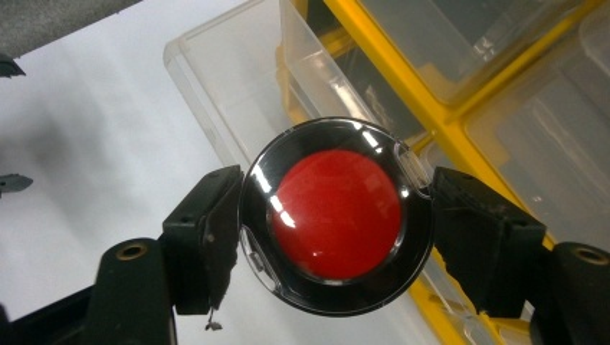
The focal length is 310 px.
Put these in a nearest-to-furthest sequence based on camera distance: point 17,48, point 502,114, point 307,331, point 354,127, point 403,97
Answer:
point 354,127 < point 502,114 < point 403,97 < point 307,331 < point 17,48

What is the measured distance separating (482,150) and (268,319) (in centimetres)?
26.6

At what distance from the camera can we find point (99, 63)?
381 millimetres

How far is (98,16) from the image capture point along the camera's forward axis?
108.8 cm

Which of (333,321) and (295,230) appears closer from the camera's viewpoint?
(295,230)

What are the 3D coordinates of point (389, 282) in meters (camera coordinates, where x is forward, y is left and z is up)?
(0.080, -0.022, -0.028)

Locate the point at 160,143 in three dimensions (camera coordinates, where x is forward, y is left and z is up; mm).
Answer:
(359, 166, 33)

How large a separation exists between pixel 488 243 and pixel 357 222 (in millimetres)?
30

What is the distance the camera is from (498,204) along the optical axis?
7.1 centimetres

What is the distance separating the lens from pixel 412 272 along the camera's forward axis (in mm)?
80

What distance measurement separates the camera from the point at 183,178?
1.146 feet

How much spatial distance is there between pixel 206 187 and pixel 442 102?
0.115 m

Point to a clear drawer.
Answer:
(216, 79)

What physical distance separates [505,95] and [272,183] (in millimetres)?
97

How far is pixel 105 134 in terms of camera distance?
1.177 ft

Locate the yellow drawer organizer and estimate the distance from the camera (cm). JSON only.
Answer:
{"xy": [432, 108], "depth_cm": 14.7}

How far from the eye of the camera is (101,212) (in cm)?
33.6

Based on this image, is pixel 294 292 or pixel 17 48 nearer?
pixel 294 292

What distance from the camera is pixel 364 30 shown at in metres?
0.157
